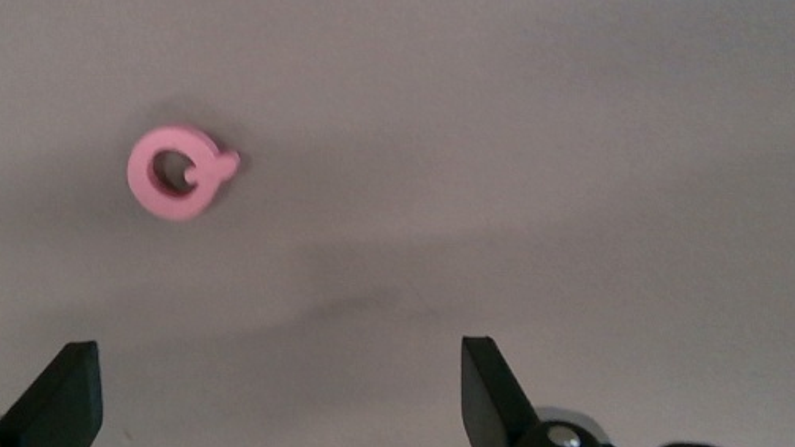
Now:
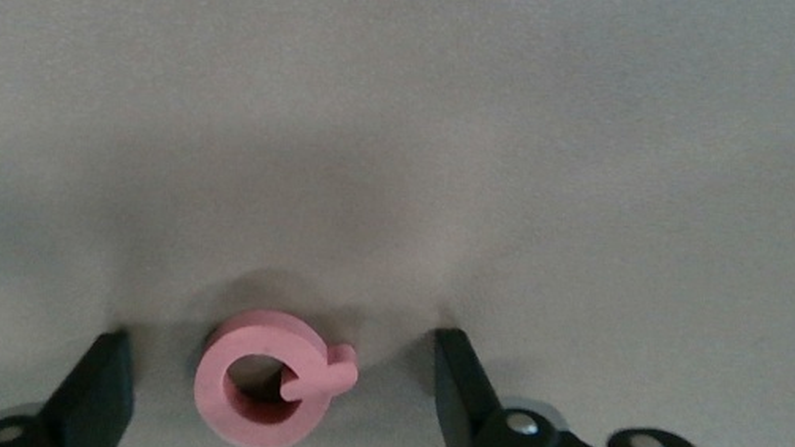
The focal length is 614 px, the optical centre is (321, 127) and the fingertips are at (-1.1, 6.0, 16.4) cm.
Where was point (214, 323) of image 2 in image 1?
[144, 130]
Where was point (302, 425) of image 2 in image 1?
[199, 200]
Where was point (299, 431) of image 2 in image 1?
[197, 205]
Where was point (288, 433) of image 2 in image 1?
[189, 205]
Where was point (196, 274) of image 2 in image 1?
[136, 97]
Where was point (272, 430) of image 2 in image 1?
[179, 202]
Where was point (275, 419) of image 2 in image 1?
[181, 195]
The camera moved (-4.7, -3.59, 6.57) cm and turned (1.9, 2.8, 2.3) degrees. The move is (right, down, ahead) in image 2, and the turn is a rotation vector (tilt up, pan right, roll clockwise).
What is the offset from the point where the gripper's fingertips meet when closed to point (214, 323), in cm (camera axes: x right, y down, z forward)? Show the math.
In image 1: (144, 130)
Lens distortion: small
Without the rotation = (144, 130) rotated by (-1.9, -2.8, -2.3) degrees = (112, 158)
Disparity in y = 158 - 323 = -165 px
Pixels from centre = 158 - 127 = 31 px
Depth = (focal length × move down - pixels from centre × move ahead) / disparity = (614 × (-3.59) - 31 × 6.57) / (-165) = (-2204.26 - 203.67) / (-165) = -2407.93 / (-165) = 14.6 cm
Right of the camera = (x - centre x) × depth / focal length = (214 - 321) × 14.6 / 614 = -2.5 cm
Down from the camera = (y - centre y) × depth / focal length = (323 - 127) × 14.6 / 614 = 4.7 cm
Offset = (right, down, depth) - fingertips = (-2.5, 4.7, 14.6) - (-1.1, 6.0, 16.4) = (-1.4, -1.3, -1.8) cm
Would the fingertips close on that exact spot? maybe
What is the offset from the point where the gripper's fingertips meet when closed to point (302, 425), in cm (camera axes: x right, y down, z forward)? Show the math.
In image 1: (199, 200)
Lens distortion: small
Without the rotation = (199, 200) rotated by (-1.9, -2.8, -2.3) degrees = (170, 227)
Disparity in y = 227 - 425 = -198 px
Pixels from centre = 227 - 127 = 100 px
Depth = (focal length × move down - pixels from centre × move ahead) / disparity = (614 × (-3.59) - 100 × 6.57) / (-198) = (-2204.26 - 657) / (-198) = -2861.26 / (-198) = 14.5 cm
Right of the camera = (x - centre x) × depth / focal length = (302 - 321) × 14.5 / 614 = -0.4 cm
Down from the camera = (y - centre y) × depth / focal length = (425 - 127) × 14.5 / 614 = 7.0 cm
Offset = (right, down, depth) - fingertips = (-0.4, 7.0, 14.5) - (-1.1, 6.0, 16.4) = (0.7, 1.0, -1.9) cm
Would the fingertips close on that exact spot? yes
